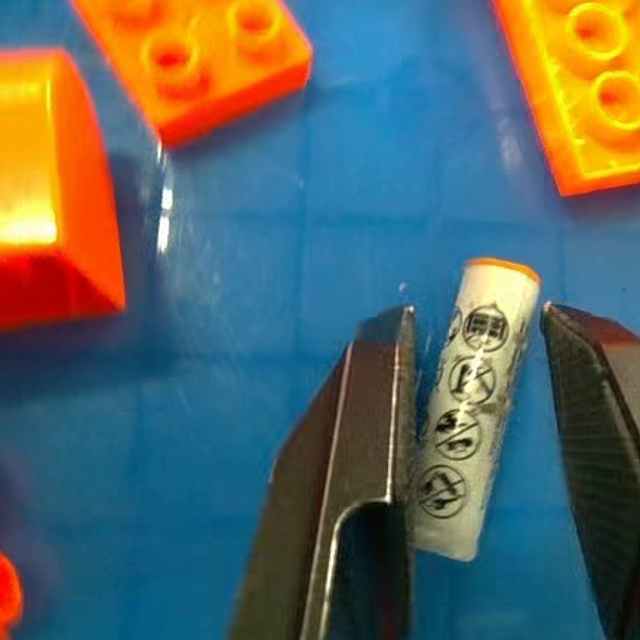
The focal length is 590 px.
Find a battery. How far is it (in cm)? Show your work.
Location: (488, 331)
Edges: (435, 551), (504, 262)
Size in pixels = √((504 − 435)² + (551 − 262)²) = 297 px
True size ≈ 4.9 cm
Distance from the camera = focal length × true size ÷ size in pixels = 590 × 4.9 ÷ 297 = 9.7 cm
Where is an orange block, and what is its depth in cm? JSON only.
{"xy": [196, 30], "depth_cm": 10.3}
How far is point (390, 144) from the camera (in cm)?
11.8
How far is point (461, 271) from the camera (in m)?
0.116
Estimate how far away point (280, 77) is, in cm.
10.8
